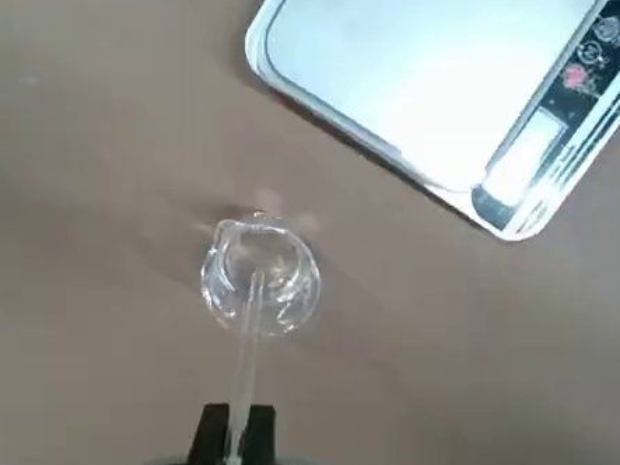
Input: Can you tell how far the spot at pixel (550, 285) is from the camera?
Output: 0.356 m
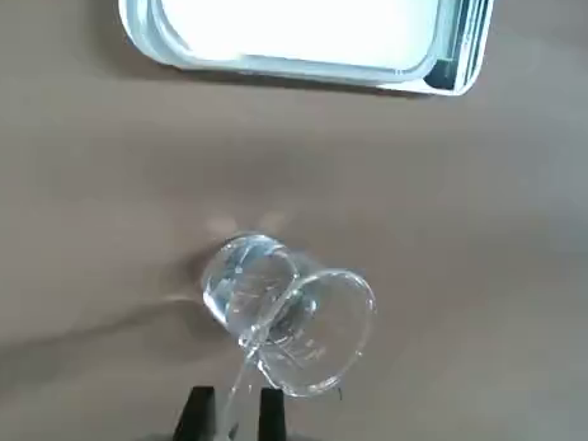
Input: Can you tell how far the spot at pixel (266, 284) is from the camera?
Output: 0.231 m
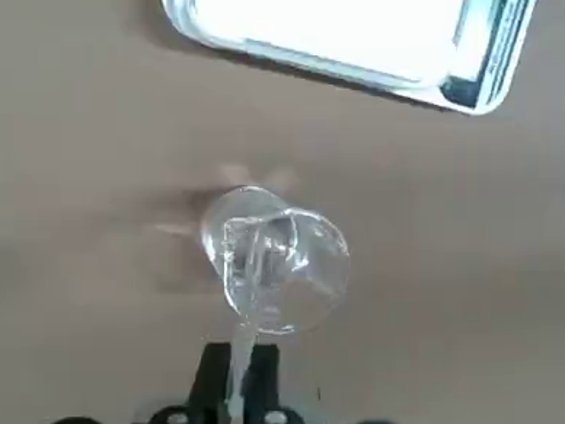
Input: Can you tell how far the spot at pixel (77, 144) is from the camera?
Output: 0.275 m
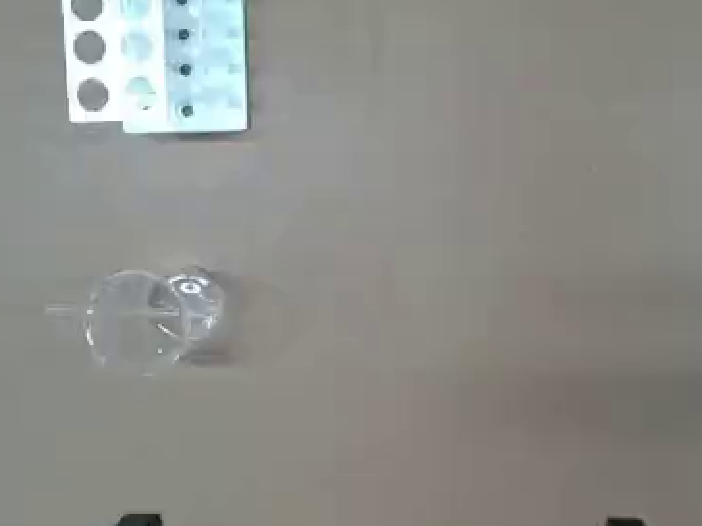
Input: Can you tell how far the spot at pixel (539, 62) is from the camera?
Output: 0.590 m
